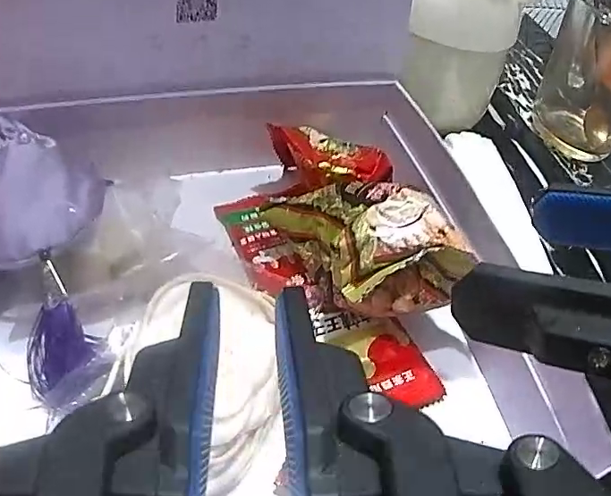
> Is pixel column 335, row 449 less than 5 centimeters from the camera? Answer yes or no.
no
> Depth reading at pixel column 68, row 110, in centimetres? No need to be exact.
23
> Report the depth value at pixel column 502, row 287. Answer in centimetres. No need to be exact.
11
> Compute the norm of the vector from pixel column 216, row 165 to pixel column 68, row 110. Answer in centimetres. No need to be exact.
9
